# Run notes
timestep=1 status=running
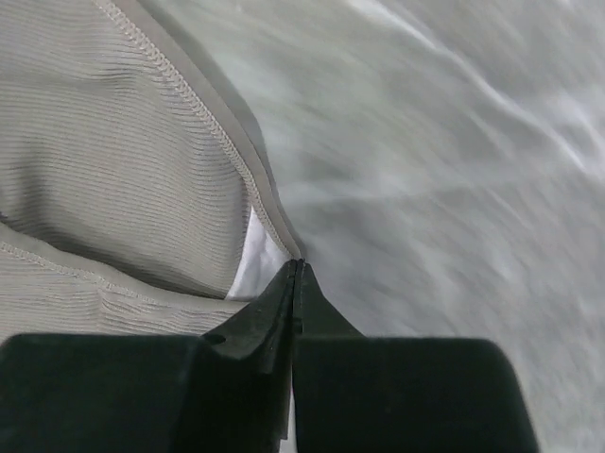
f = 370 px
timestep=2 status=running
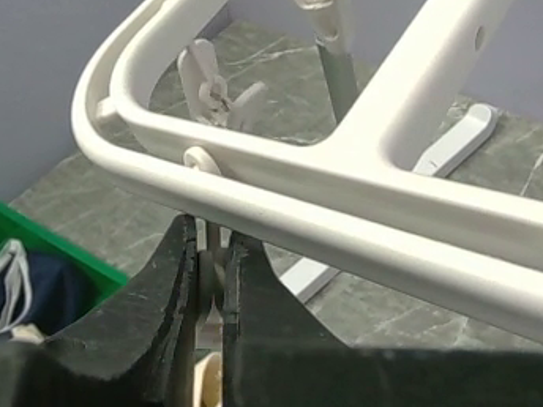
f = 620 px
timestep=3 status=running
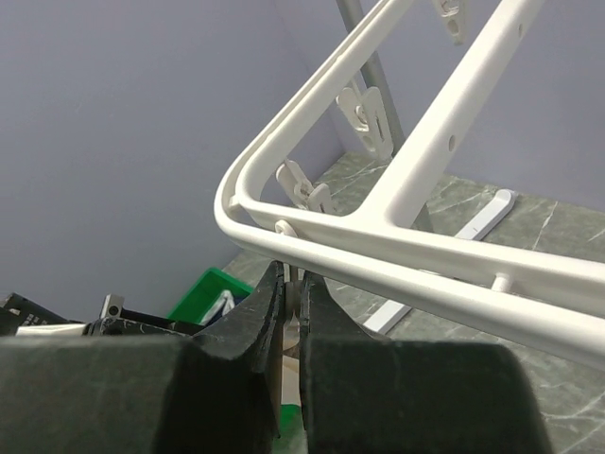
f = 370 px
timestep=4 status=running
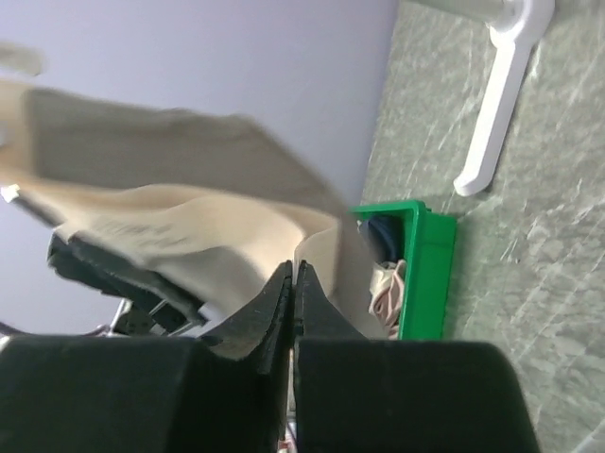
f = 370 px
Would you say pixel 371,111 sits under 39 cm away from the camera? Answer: No.
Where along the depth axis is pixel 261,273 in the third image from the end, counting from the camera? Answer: I'd say 10.9 cm.
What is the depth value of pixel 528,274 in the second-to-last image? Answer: Approximately 8.0 cm.
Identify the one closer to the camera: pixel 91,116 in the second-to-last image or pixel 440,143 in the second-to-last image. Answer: It's pixel 440,143 in the second-to-last image.
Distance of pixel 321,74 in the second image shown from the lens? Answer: 84.4 cm.
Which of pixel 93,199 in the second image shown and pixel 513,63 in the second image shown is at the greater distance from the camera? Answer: That would be pixel 93,199 in the second image shown.
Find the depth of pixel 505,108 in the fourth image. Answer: Estimated at 38.9 cm.
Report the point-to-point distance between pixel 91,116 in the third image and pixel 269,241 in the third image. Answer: It's about 70.1 cm.
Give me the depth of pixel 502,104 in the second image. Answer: About 71.2 cm.
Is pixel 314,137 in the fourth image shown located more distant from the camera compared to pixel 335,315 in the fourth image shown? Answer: Yes.
